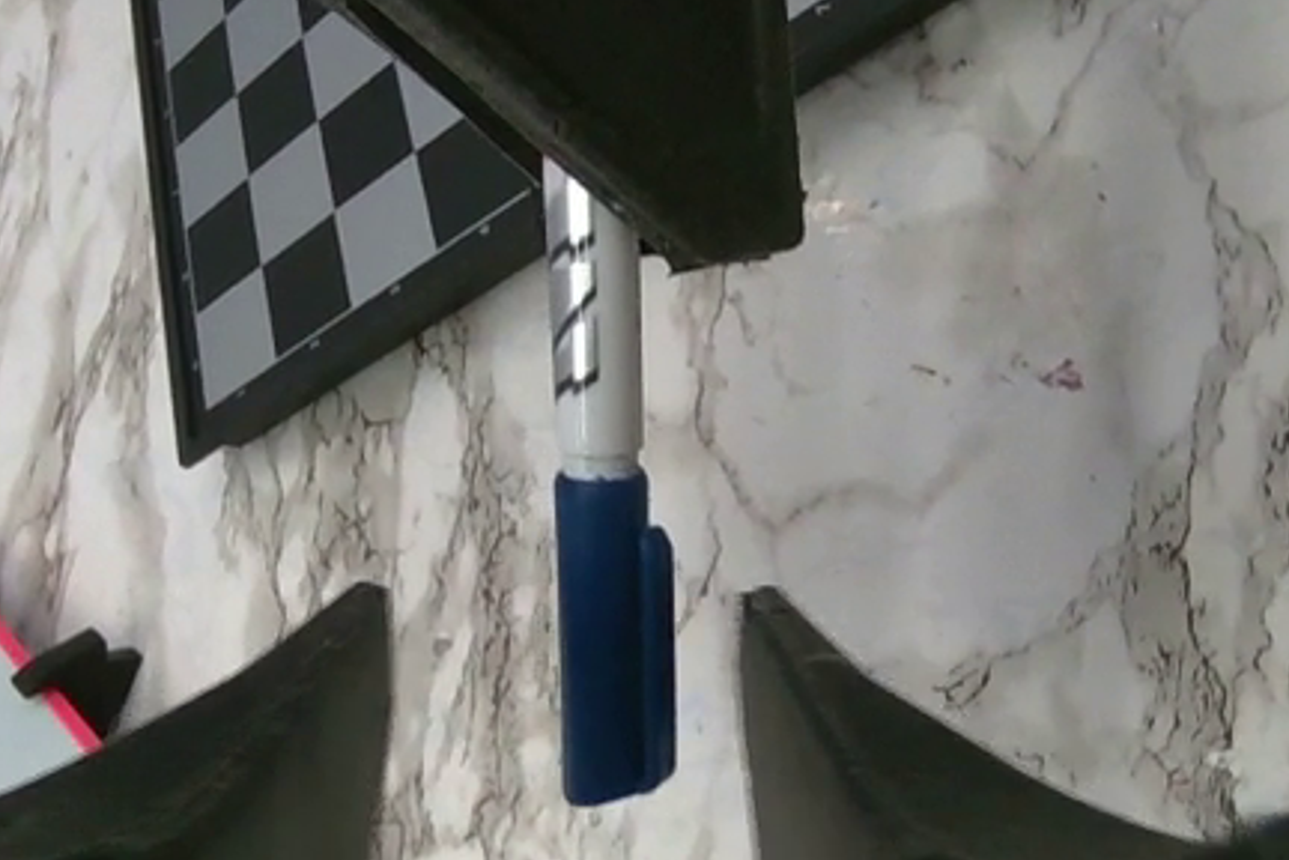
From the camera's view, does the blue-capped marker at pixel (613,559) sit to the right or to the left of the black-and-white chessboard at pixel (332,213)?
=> Right
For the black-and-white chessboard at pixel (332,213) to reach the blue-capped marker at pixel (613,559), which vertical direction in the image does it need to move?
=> Down
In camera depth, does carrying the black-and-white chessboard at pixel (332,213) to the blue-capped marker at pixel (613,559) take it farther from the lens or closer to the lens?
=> Closer
